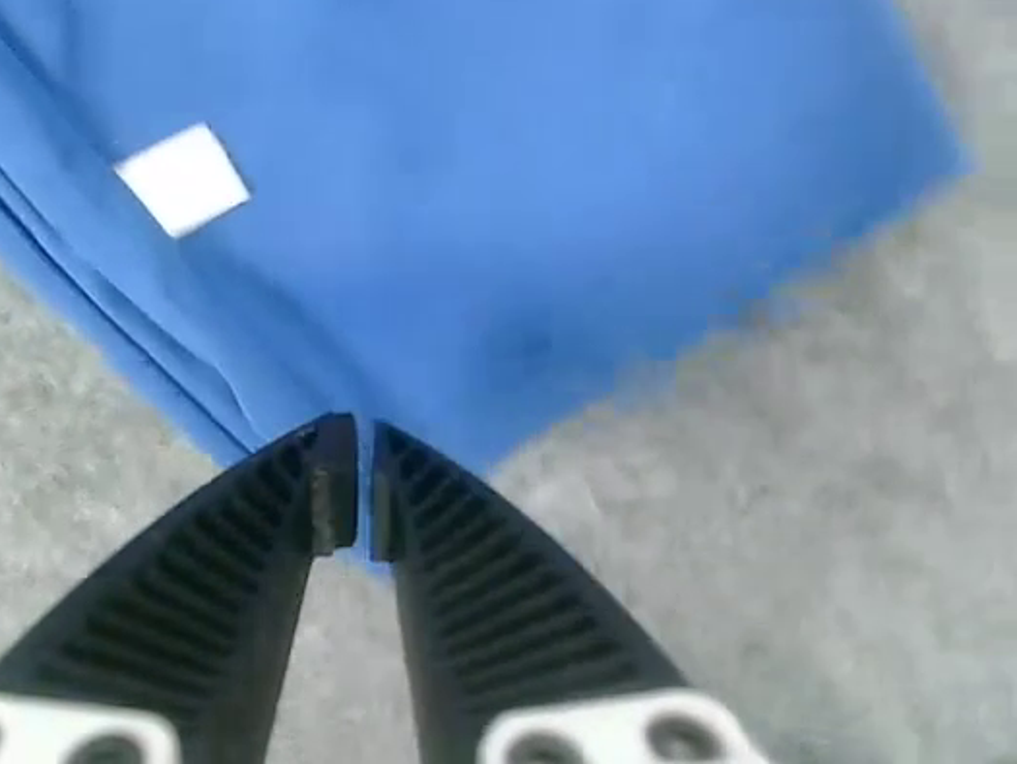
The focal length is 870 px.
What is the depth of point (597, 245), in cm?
17.3
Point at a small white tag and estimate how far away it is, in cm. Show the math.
Location: (184, 177)
Endpoints: (143, 204), (226, 158)
Size in pixels = sqrt((226 - 143)**2 + (204 - 158)**2) = 95 px
True size ~ 1.8 cm
Distance = focal length * true size / size in pixels = 870 * 1.8 / 95 = 16.5 cm
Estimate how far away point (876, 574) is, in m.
0.205
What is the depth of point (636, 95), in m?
0.164
